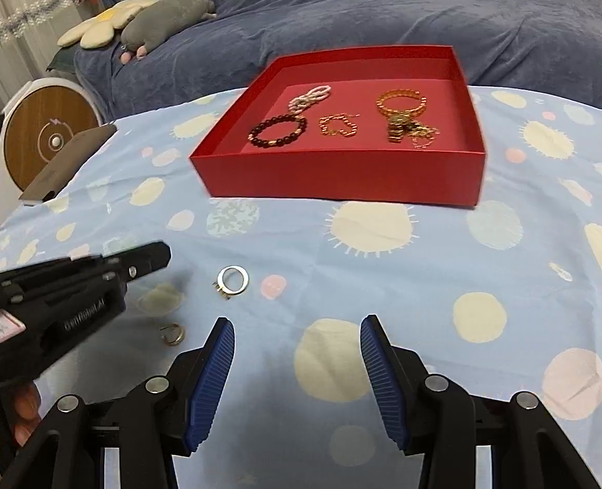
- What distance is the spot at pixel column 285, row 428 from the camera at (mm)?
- 153 mm
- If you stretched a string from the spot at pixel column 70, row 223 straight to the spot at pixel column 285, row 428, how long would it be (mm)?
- 372 mm
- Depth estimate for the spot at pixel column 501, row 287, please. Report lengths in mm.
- 174 mm
